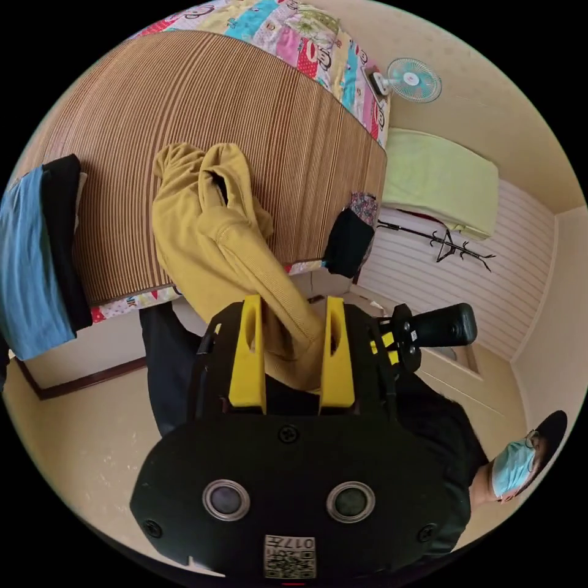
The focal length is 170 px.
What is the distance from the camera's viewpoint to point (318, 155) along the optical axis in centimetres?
62.7

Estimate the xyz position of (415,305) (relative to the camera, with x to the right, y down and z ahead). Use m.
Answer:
(2.128, 0.079, 2.683)

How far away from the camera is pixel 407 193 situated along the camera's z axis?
68.63 inches

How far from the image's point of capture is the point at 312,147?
1.914ft

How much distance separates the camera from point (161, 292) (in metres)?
0.438

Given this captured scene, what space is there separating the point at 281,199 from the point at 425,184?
7.384 ft

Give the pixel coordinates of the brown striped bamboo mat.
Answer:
[184,92]

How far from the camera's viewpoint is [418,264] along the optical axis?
239.6 cm

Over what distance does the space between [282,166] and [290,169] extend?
0.146 ft

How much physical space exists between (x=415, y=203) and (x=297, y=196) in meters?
2.068

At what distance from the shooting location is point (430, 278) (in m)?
2.341

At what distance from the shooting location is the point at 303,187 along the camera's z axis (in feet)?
2.174

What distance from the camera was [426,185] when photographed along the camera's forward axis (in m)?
1.548

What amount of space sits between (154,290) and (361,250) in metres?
1.045

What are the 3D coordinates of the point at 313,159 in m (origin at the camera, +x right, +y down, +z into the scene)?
(0.072, -0.635, 0.621)

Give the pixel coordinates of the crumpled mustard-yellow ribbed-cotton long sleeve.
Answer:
(212,233)
